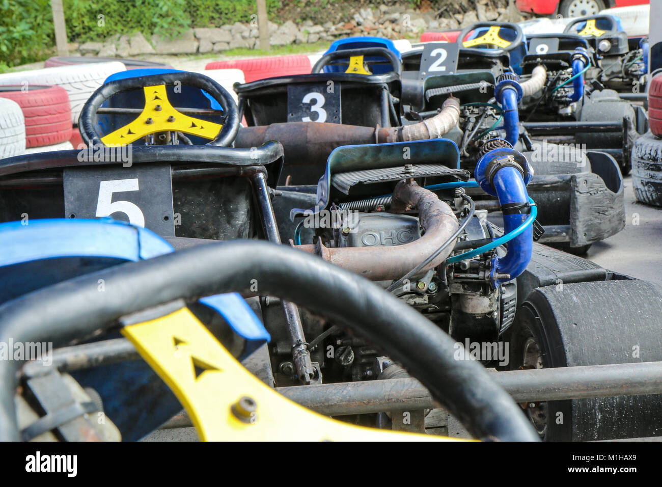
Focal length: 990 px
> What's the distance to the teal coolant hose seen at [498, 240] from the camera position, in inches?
69 inches
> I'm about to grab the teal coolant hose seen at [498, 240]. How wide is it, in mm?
14 millimetres
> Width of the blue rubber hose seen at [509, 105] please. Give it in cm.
5 centimetres
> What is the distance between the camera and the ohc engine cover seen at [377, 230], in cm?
180 centimetres
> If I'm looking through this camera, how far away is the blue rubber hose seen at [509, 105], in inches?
107 inches
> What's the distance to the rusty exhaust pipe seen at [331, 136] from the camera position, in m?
2.24 metres
